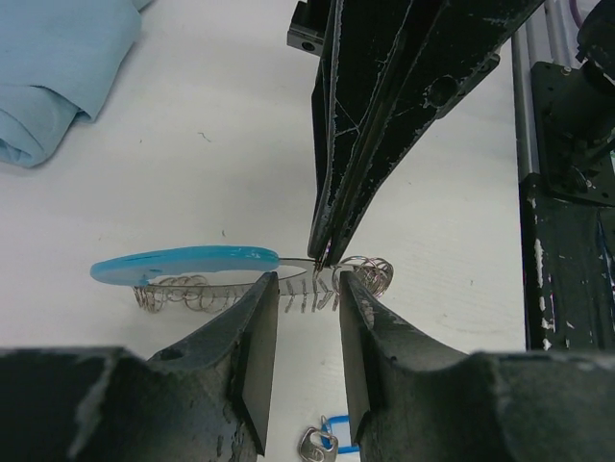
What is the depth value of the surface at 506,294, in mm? ~306 mm
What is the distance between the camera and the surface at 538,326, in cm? ~29.4 cm
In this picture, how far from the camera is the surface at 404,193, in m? ~0.345 m
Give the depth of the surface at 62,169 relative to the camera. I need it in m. ~0.325 m
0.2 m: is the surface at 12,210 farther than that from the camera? Yes
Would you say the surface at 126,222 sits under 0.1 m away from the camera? No
